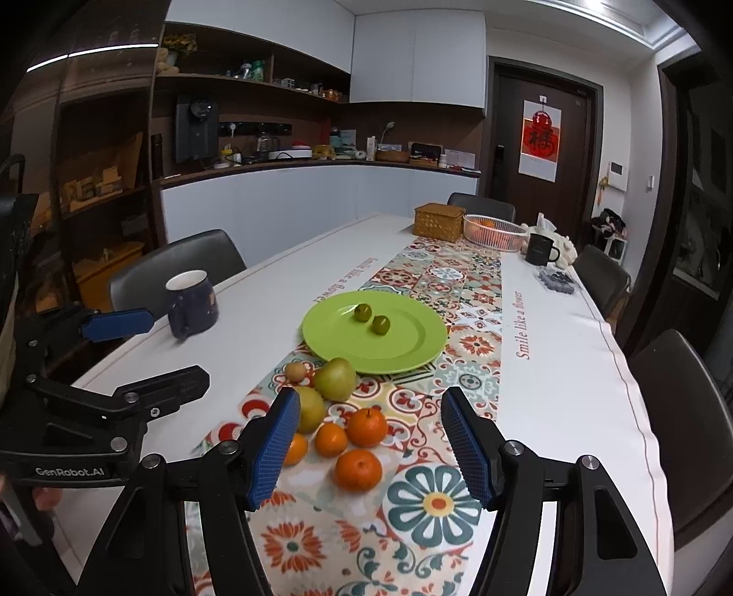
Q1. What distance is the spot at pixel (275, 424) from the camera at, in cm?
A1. Approx. 9.1cm

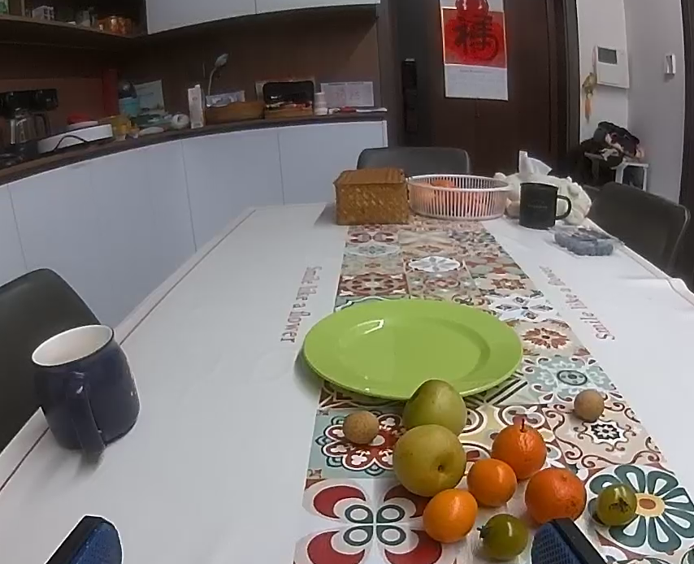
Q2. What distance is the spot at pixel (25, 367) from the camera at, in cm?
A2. Approx. 49.6cm

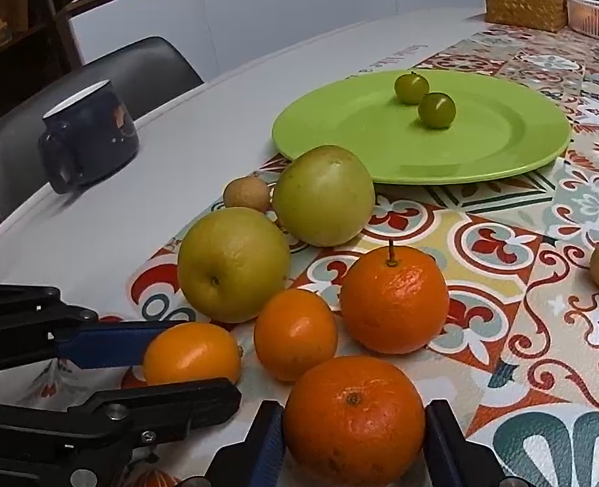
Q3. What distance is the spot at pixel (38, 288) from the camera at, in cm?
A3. Approx. 15.2cm

